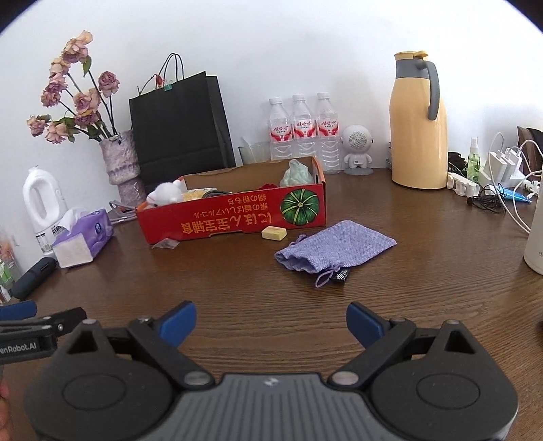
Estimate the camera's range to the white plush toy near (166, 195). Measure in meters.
roughly 0.380 m

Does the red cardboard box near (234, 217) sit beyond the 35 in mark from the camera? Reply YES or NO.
NO

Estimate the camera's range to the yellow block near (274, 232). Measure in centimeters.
roughly 36.7 cm

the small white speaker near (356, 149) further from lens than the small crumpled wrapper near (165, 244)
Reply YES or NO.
YES

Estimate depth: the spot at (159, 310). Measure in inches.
roughly 10.5 in

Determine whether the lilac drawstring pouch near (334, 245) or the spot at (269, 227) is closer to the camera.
the lilac drawstring pouch near (334, 245)

